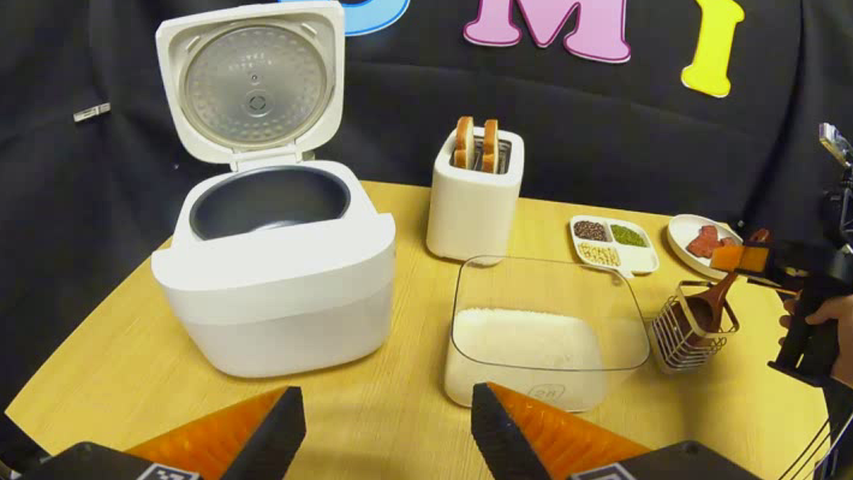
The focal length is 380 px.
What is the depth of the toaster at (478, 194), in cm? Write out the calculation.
True size ≈ 12.2 cm
Opposite edges: (430, 189), (518, 199)
Size in pixels = sqrt((518 - 430)^2 + (199 - 189)^2) = 89 px
Depth = focal length * true size / size in pixels = 380 * 12.2 / 89 = 52.1 cm
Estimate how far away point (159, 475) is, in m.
0.064
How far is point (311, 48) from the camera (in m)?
0.435
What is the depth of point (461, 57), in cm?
66.4
